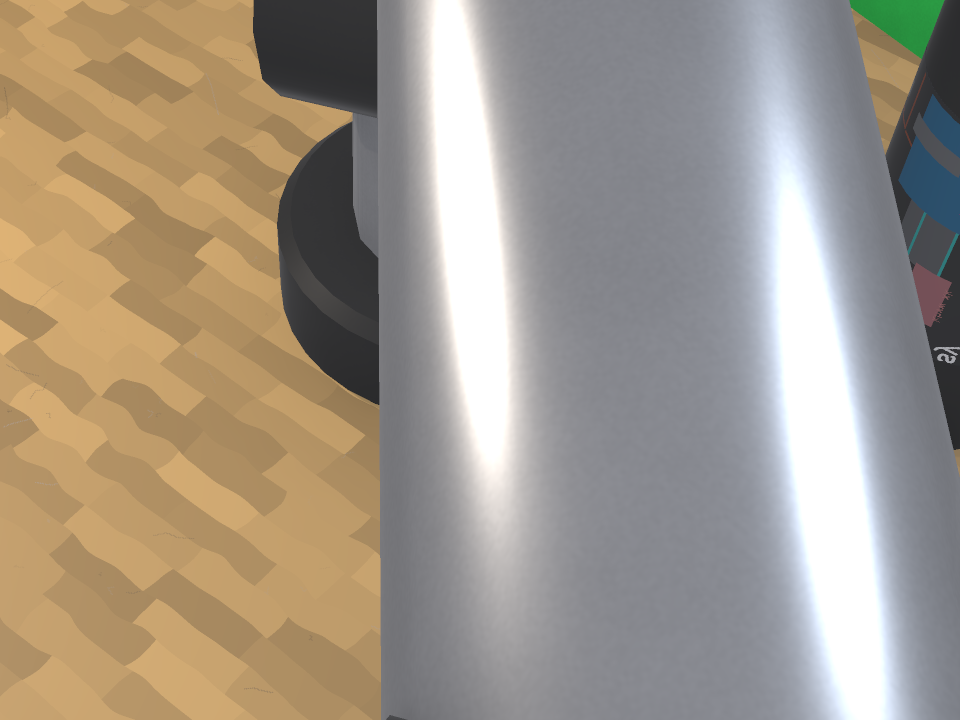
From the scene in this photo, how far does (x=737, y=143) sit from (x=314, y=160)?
0.300 meters

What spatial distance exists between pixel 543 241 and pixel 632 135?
0.048 feet

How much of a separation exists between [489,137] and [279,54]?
0.666 ft

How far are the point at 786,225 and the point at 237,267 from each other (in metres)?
0.328

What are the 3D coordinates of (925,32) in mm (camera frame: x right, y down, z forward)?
(163, -120, 536)

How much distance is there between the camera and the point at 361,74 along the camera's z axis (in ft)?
1.136

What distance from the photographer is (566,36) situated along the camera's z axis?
0.523ft

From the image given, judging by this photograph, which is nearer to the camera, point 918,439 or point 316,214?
point 918,439

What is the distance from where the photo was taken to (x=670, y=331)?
0.453 feet

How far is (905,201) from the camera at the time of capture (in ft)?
1.230

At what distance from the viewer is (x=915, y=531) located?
0.135 metres

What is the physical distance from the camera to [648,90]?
0.503 feet

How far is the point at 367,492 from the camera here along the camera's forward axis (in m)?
0.407

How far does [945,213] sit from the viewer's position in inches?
14.34

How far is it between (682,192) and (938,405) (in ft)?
0.119

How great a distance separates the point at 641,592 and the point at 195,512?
28.9 centimetres

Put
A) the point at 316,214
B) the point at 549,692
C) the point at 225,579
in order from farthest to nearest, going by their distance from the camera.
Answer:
the point at 316,214
the point at 225,579
the point at 549,692

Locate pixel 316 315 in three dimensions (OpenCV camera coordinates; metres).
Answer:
(-0.046, -0.013, 0.411)

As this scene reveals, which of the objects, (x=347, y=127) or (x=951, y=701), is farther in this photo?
(x=347, y=127)

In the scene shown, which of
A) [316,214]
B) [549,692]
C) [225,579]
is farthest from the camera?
[316,214]

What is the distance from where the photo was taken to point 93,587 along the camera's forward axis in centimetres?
38.3

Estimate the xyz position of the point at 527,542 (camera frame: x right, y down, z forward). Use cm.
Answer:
(0.4, 1.6, 13.2)

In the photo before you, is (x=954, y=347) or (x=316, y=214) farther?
(x=316, y=214)
